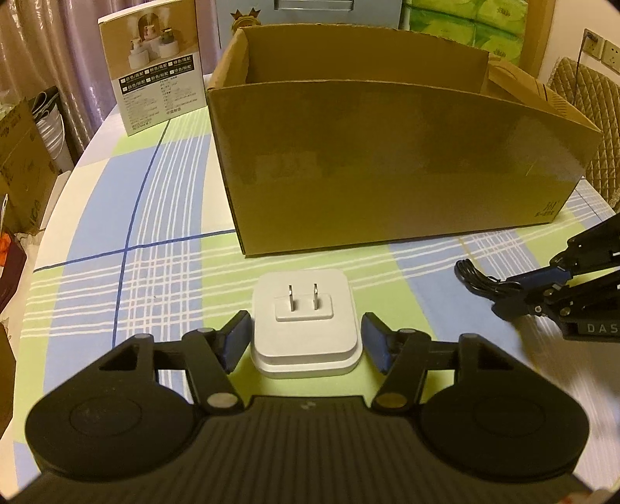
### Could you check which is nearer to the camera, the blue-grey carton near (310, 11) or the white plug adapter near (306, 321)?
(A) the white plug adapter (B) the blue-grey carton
A

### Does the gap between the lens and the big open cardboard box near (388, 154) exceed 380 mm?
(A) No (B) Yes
A

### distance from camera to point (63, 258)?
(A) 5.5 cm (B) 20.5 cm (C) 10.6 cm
B

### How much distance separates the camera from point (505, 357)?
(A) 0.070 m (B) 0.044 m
A

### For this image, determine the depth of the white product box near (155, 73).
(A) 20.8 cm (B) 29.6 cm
B

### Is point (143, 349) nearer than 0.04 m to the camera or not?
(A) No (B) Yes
A

